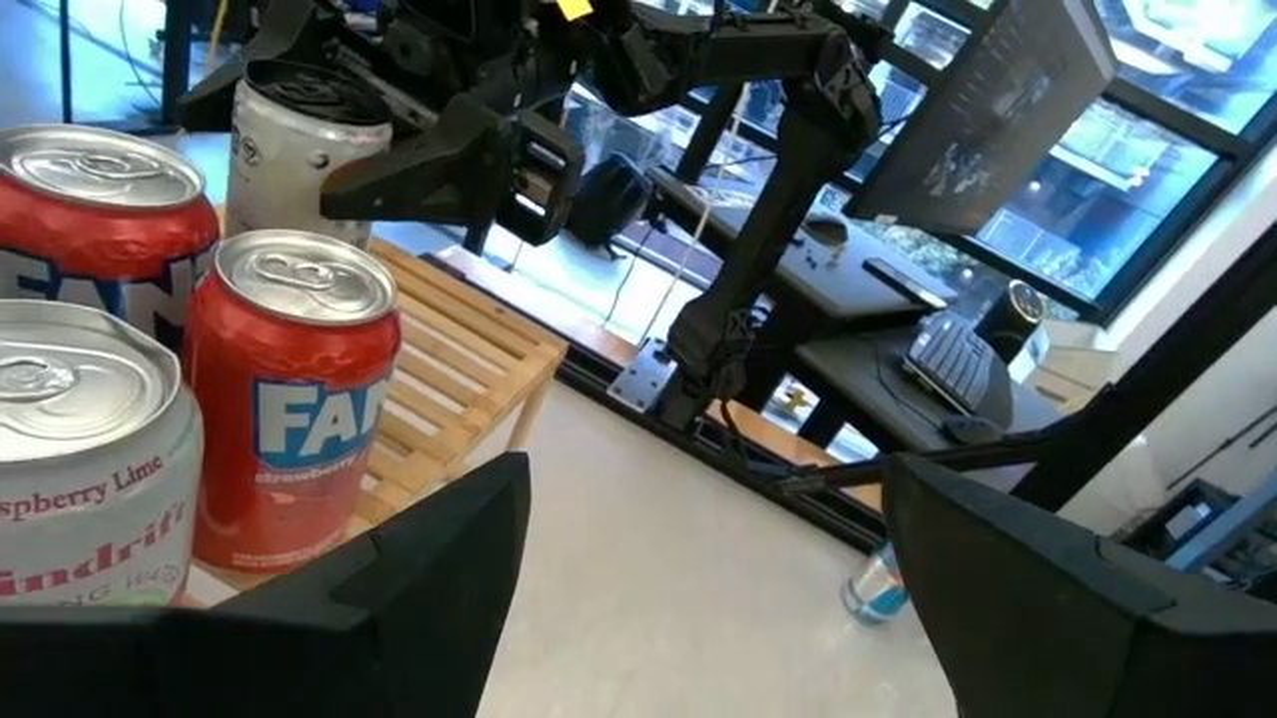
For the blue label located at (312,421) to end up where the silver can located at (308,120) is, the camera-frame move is 1.2 centimetres left, 10.6 centimetres up and 2.1 centimetres forward.
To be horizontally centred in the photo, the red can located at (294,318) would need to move right.
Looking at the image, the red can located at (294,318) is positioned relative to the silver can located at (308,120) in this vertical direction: down.
